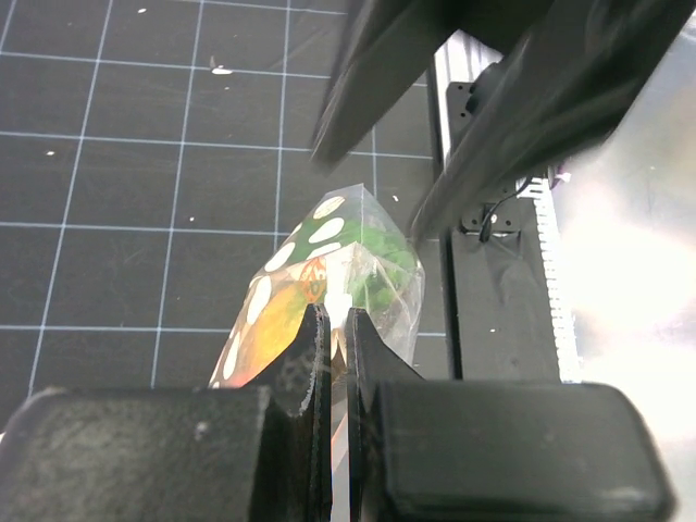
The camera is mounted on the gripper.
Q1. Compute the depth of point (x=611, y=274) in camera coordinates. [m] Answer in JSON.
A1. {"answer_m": 0.484}

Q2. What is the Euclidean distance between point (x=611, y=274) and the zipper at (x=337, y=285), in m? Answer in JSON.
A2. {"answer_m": 0.446}

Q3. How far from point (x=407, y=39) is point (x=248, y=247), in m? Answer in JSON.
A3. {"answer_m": 0.329}

